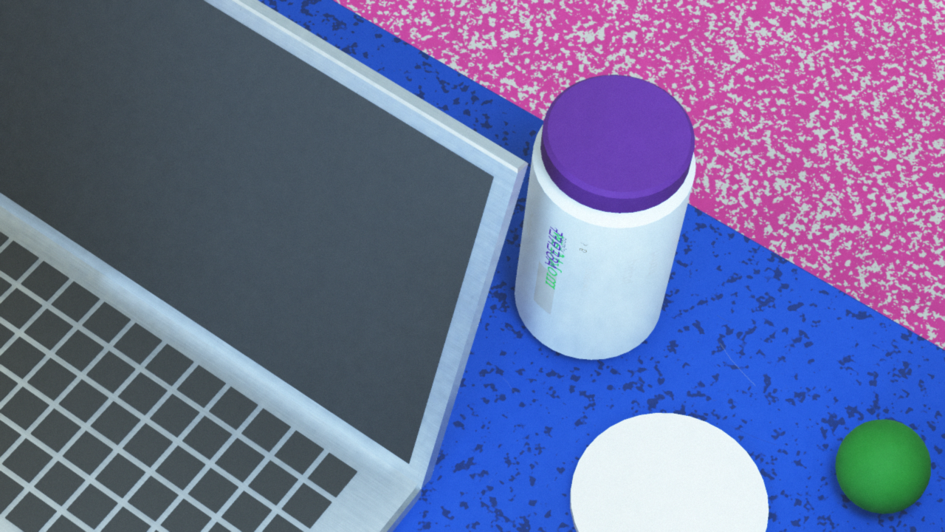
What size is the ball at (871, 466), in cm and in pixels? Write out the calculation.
True size ~ 4.2 cm
Endpoints: (836, 466), (930, 466)
Apparent size = 930 - 836 = 94 px
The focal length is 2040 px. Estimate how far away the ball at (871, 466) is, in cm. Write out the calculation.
Distance = focal length * true size / apparent size = 2040 * 4.2 / 94 = 91.1 cm
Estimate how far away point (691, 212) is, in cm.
102.4
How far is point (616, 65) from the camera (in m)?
2.13
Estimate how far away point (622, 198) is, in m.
0.86
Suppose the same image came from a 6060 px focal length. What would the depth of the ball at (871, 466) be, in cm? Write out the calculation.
Distance = focal length * true size / apparent size = 6060 * 4.2 / 94 = 270.8 cm
